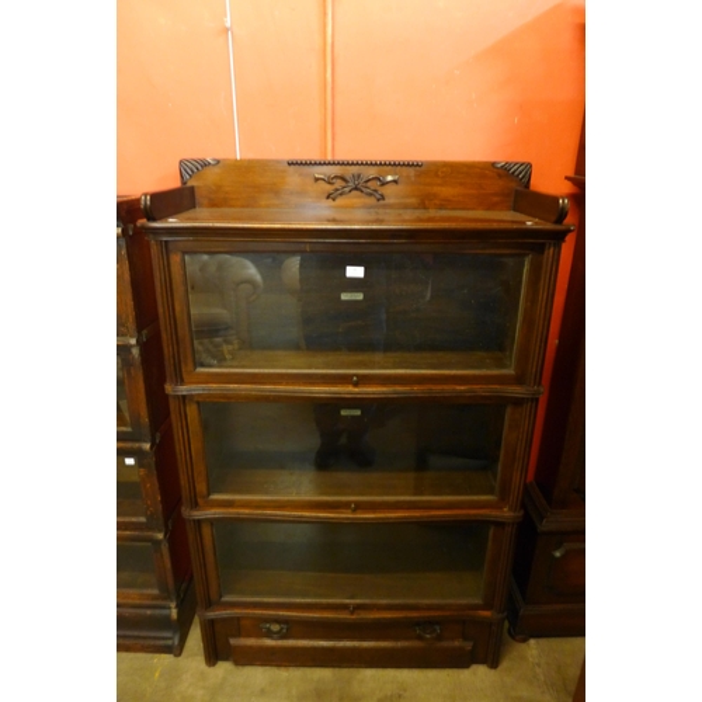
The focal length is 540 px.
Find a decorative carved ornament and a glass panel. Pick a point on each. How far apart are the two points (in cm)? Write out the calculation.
Decorative carved ornament: pixel (360, 163), depth ≈ 129.0 cm
Glass panel: pixel (354, 312), depth ≈ 125.1 cm
Offset across the image ≈ 35.7 cm
Depth offset = 129.0 - 125.1 = 3.9 cm
Total distance = √(offset across the image² + depth offset²) = √(35.7² + 3.9²) = 35.9 cm
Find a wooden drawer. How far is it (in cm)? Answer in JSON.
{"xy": [353, 640], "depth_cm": 144.7}
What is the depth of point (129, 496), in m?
1.44
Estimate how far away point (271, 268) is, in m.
1.20
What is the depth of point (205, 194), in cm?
131.4
